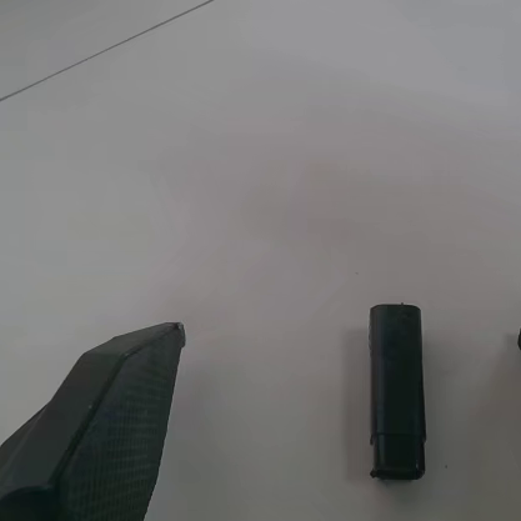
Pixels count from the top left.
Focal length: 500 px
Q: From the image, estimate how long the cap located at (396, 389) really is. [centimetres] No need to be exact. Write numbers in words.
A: three centimetres
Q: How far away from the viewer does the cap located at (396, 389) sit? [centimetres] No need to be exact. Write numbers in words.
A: nine centimetres
